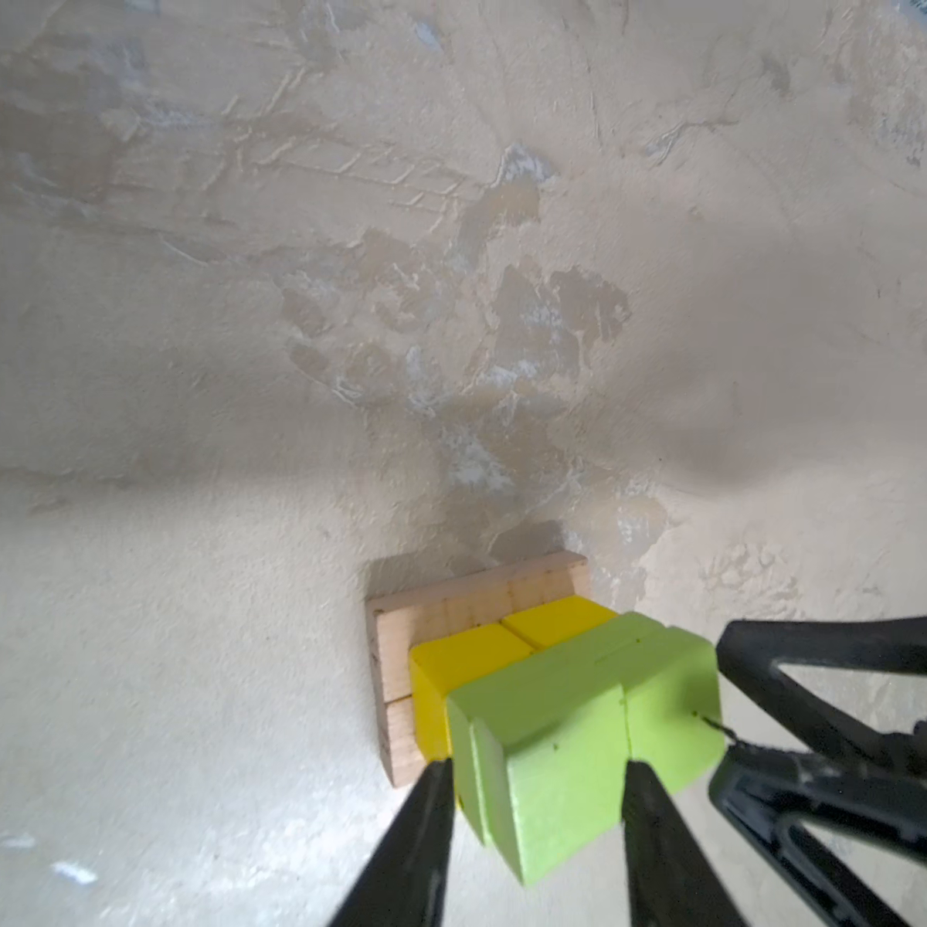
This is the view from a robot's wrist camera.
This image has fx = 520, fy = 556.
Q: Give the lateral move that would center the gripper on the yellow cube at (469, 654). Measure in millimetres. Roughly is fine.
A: Left: 19 millimeters
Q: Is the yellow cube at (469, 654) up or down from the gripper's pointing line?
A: Down
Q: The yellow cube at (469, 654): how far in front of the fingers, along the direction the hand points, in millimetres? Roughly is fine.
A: Roughly 45 millimeters
